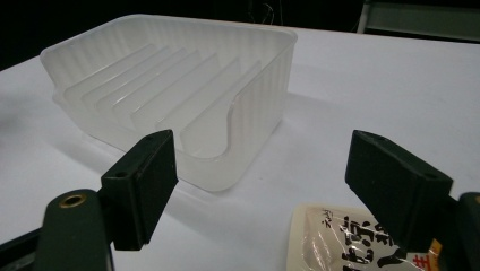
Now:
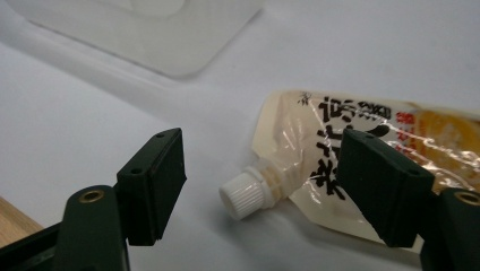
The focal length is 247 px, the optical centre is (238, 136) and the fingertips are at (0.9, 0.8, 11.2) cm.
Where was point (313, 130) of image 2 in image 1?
[338, 254]
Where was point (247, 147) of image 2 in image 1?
[280, 265]
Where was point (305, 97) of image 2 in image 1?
[327, 217]
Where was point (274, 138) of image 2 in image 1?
[305, 259]
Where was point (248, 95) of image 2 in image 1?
[277, 209]
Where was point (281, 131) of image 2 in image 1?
[310, 252]
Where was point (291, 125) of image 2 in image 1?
[318, 247]
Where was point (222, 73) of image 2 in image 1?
[252, 187]
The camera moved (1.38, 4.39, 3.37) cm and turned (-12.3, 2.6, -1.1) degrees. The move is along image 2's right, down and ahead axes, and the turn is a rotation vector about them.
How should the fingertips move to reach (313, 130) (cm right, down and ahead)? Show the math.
In image 1: (338, 254)
Lens distortion: small
Corrected for the turn = (338, 254) rotated by (12.3, -2.6, 1.1) degrees = (317, 194)
Disparity in y = 194 − 130 = 64 px
Pixels from centre = 194 − 136 = 58 px
Depth = (focal length × move down − pixels from centre × move ahead) / disparity = (247 × 4.39 − 58 × 3.37) / 64 = (1084.33 − 195.46) / 64 = 888.87 / 64 = 13.9 cm
Right of the camera = (x − centre x) × depth / focal length = (313 − 238) × 13.9 / 247 = 4.2 cm
Down from the camera = (y − centre y) × depth / focal length = (130 − 136) × 13.9 / 247 = -0.3 cm
Offset = (right, down, depth) − fingertips = (4.2, -0.3, 13.9) − (0.9, 0.8, 11.2) = (3.3, -1.1, 2.7) cm
Is that point where the fingertips would close? no
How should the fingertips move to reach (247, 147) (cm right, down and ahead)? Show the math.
In image 1: (280, 265)
Lens distortion: small
Corrected for the turn = (280, 265) rotated by (12.3, -2.6, 1.1) degrees = (264, 203)
Disparity in y = 203 − 147 = 56 px
Pixels from centre = 203 − 136 = 67 px
Depth = (focal length × move down − pixels from centre × move ahead) / disparity = (247 × 4.39 − 67 × 3.37) / 56 = (1084.33 − 225.79) / 56 = 858.54 / 56 = 15.3 cm
Right of the camera = (x − centre x) × depth / focal length = (247 − 238) × 15.3 / 247 = 0.6 cm
Down from the camera = (y − centre y) × depth / focal length = (147 − 136) × 15.3 / 247 = 0.7 cm
Offset = (right, down, depth) − fingertips = (0.6, 0.7, 15.3) − (0.9, 0.8, 11.2) = (-0.3, -0.1, 4.1) cm
Is that point where the fingertips would close? no
